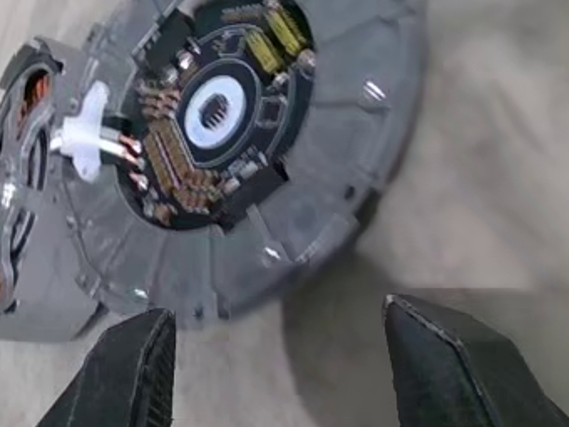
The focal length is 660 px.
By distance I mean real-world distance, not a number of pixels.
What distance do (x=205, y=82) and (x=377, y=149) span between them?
5.1 centimetres

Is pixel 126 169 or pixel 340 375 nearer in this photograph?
pixel 340 375

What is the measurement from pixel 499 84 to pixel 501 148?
0.034ft

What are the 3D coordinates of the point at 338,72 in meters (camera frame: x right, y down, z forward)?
(0.009, -0.024, 0.117)

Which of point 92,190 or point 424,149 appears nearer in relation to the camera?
point 424,149

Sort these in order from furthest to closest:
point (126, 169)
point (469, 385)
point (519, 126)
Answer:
1. point (126, 169)
2. point (519, 126)
3. point (469, 385)

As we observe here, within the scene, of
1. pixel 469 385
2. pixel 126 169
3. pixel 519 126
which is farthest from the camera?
pixel 126 169

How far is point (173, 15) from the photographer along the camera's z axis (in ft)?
0.504

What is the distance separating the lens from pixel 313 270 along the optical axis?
0.113m

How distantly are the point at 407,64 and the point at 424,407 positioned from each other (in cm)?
5.5

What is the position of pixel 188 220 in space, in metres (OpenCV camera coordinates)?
(-0.020, 0.001, 0.136)

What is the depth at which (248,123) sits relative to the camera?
0.131 meters

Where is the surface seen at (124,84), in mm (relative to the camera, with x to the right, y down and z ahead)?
(-39, -31, 159)

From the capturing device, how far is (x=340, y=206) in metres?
0.110

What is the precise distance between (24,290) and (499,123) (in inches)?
5.25

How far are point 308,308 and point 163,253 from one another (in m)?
0.034

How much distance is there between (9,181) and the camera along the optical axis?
0.658ft

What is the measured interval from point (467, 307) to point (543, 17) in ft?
0.147

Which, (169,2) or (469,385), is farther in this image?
(169,2)

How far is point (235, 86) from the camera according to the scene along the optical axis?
137mm

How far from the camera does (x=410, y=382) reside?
8.8 centimetres

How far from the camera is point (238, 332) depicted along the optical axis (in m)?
0.141

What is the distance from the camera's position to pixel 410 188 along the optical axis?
11.6 centimetres
